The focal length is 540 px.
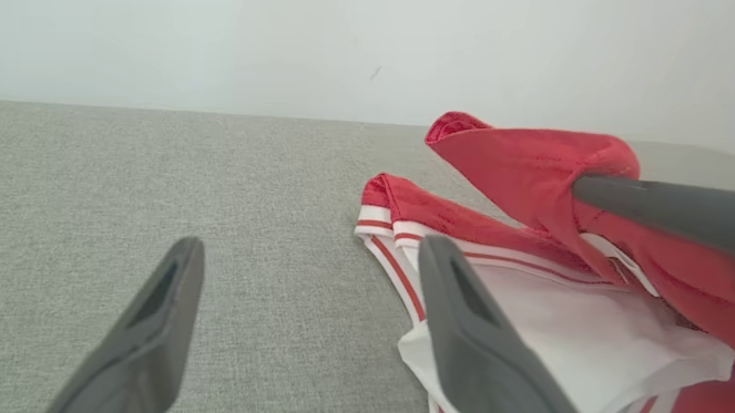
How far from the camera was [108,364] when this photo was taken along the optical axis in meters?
0.071

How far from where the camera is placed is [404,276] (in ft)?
0.998

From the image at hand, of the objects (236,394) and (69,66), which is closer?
(236,394)

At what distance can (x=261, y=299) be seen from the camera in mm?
265

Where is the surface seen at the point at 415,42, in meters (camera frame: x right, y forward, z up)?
(0.054, 0.650, 0.191)

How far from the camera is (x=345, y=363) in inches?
9.66

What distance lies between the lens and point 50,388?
20.0 cm

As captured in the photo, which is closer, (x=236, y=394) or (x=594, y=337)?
(x=236, y=394)

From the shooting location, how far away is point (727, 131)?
88.0 centimetres

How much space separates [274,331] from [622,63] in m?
0.678

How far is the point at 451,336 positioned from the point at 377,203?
0.744 feet

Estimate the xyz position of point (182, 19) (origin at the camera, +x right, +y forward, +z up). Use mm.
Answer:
(-194, 556, 197)

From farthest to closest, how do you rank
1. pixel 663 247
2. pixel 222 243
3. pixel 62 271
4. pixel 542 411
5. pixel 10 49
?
pixel 10 49, pixel 222 243, pixel 62 271, pixel 663 247, pixel 542 411

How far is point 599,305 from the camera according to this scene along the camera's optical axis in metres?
0.285

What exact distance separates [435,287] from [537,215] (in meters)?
0.151

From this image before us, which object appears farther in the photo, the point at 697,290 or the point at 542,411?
the point at 697,290

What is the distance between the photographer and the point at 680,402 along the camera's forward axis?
0.267 m

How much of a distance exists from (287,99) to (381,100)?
0.118m

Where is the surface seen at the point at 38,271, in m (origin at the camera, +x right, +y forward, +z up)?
(-0.162, 0.246, -0.032)

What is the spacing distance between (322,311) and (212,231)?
0.270ft

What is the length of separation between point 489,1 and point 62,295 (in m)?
0.576

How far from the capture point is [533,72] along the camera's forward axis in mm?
720

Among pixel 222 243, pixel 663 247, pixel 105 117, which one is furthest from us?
pixel 105 117
